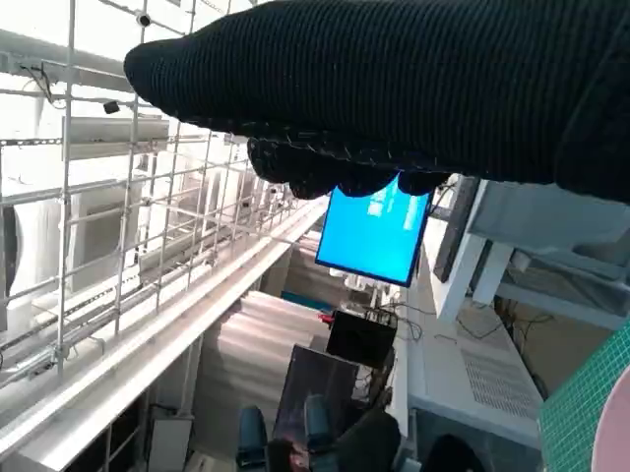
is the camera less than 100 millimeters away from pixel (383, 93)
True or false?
True
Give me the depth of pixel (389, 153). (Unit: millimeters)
Approximately 65 millimeters.
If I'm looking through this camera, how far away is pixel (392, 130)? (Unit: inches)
About 2.4 inches from the camera.
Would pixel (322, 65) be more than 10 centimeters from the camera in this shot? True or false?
False
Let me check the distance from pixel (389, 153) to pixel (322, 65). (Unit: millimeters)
Roughly 17 millimeters in a straight line.
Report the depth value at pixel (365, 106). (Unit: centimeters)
Roughly 6.1 centimeters from the viewpoint.
